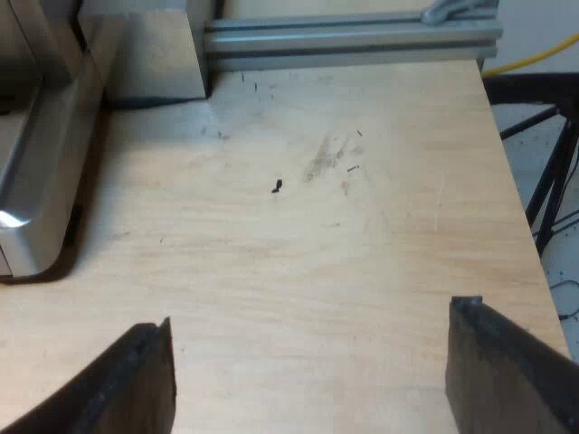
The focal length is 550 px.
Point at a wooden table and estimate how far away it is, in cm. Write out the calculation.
Location: (298, 244)
Opposite edges: (80, 247), (535, 247)
Size in pixels = 535 - 80 = 455 px
Physical size ~ 29.0 cm
Distance = focal length * physical size / size in pixels = 550 * 29.0 / 455 = 35.1 cm
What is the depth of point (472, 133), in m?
0.412
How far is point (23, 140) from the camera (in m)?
0.348
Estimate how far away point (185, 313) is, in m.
0.329
